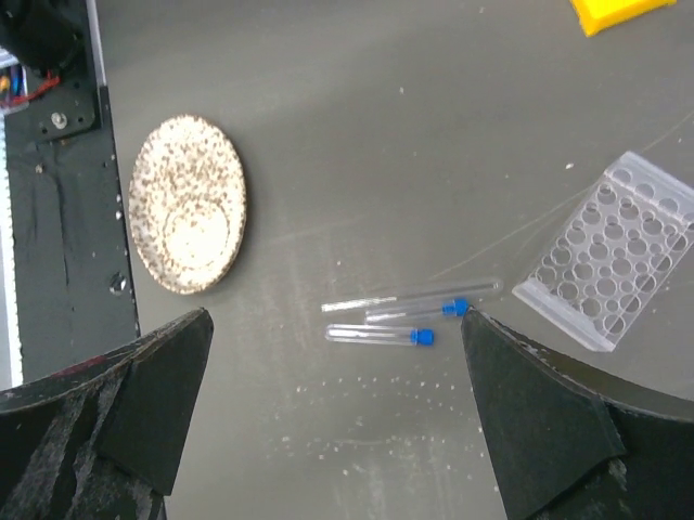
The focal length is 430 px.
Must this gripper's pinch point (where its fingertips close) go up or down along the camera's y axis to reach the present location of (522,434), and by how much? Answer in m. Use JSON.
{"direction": "down", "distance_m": 0.021}

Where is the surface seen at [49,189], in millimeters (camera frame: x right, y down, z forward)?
(-296, -74, 418)

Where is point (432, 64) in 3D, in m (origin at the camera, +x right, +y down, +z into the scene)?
(0.078, -0.183, 0.388)

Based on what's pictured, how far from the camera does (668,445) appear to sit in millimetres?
56

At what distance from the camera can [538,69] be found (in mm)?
373

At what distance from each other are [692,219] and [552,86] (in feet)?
0.51

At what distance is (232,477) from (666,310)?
37.2cm

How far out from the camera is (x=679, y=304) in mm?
326

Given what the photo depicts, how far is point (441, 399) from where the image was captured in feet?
1.11

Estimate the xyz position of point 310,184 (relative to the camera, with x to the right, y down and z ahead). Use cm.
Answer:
(-3.3, -7.1, 38.5)

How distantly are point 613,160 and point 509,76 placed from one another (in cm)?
11.5

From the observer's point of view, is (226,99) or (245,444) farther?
(226,99)

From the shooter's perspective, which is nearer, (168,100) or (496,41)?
(496,41)

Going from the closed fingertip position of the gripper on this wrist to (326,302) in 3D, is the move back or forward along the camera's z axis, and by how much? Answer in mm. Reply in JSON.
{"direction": "forward", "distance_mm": 215}

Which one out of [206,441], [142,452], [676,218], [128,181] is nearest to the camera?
[142,452]

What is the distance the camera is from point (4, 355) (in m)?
0.39

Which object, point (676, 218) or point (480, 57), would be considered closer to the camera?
point (676, 218)

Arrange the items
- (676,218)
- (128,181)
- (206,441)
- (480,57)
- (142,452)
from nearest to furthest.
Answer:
(142,452) < (676,218) < (206,441) < (480,57) < (128,181)

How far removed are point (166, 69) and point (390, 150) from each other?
0.812ft

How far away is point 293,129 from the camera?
0.40 metres

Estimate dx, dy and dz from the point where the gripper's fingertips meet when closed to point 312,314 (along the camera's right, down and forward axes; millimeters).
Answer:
(-25, 24, 216)

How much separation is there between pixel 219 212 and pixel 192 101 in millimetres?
124

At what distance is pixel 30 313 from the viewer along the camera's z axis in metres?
0.40

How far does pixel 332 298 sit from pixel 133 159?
0.24 meters

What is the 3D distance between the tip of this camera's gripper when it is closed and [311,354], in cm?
21.9

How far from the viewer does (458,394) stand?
0.34 m

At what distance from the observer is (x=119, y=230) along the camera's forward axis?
15.83 inches
